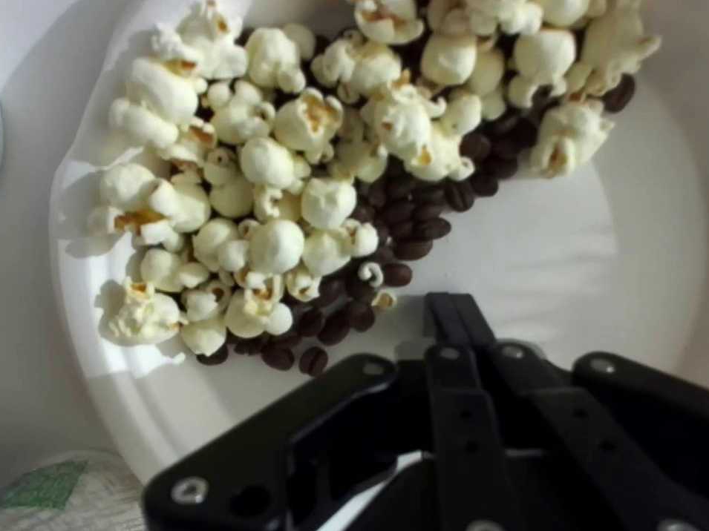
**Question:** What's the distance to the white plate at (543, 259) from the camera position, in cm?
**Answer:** 16.7 centimeters, roughly.

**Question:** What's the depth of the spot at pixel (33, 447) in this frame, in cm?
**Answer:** The spot at pixel (33, 447) sits about 18.9 centimeters away.

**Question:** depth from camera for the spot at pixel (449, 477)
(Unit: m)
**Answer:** Close to 0.080 meters.

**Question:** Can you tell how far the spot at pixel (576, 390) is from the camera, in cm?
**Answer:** Close to 10.6 centimeters.

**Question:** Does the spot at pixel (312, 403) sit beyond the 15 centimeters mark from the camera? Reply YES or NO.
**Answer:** NO

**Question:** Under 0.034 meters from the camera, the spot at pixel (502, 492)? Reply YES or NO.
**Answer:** NO

